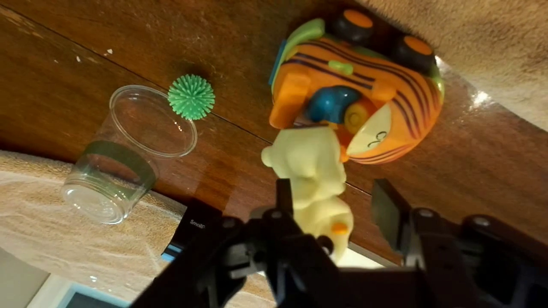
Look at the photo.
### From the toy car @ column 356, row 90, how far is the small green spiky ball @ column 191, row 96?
A straight line from the toy car @ column 356, row 90 to the small green spiky ball @ column 191, row 96 would be 14 centimetres long.

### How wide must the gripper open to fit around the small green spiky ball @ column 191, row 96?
In reality, the small green spiky ball @ column 191, row 96 is 4 centimetres wide.

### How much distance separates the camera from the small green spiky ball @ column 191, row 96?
From the viewpoint of this photo, the small green spiky ball @ column 191, row 96 is 26 centimetres away.

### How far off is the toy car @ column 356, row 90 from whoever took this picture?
In camera coordinates, the toy car @ column 356, row 90 has a depth of 20 centimetres.

